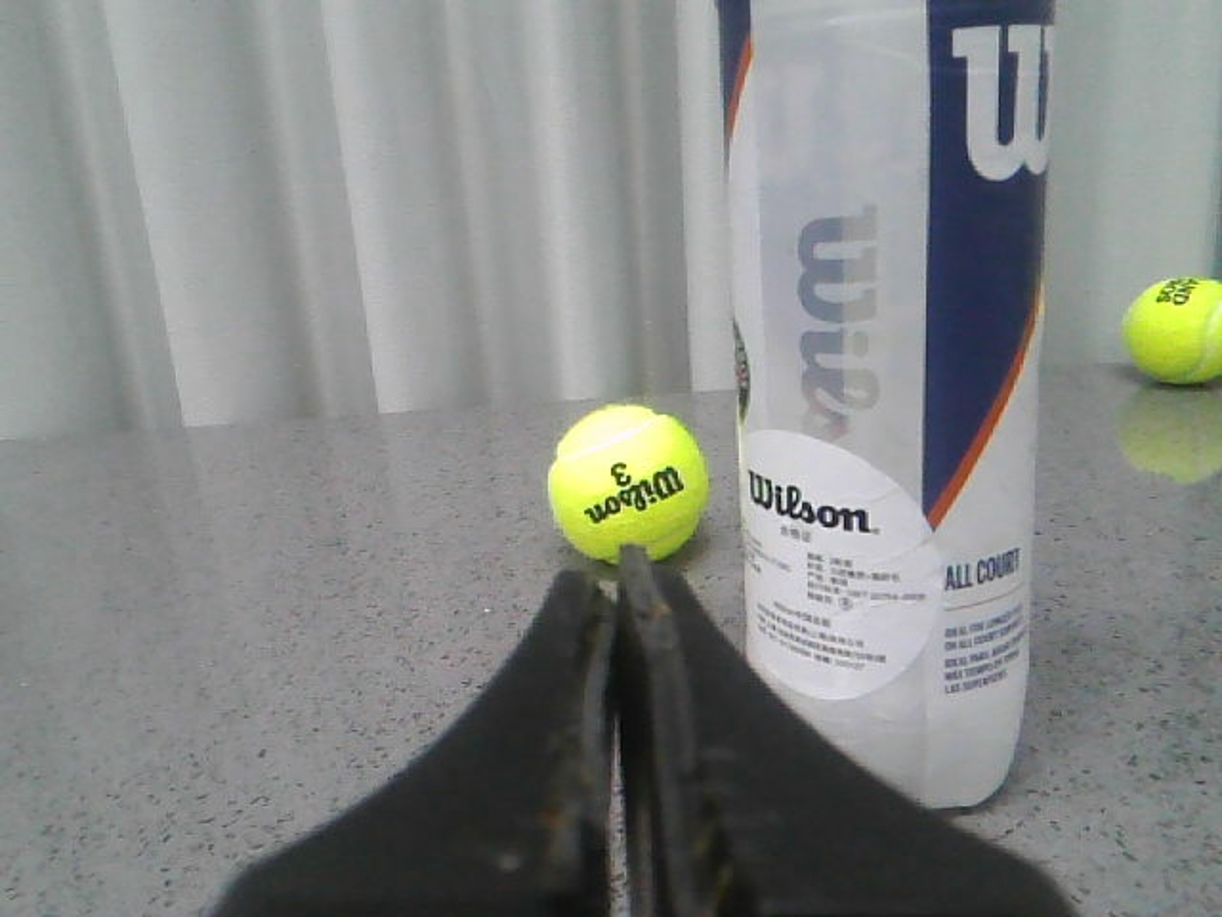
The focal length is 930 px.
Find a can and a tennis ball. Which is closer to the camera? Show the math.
Can: pixel (888, 119), depth ≈ 19.4 cm
Tennis ball: pixel (631, 476), depth ≈ 37.4 cm
Depths: 19.4 < 37.4
Answer: can
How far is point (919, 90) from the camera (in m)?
0.192
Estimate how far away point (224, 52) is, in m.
0.634
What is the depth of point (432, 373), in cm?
68.9
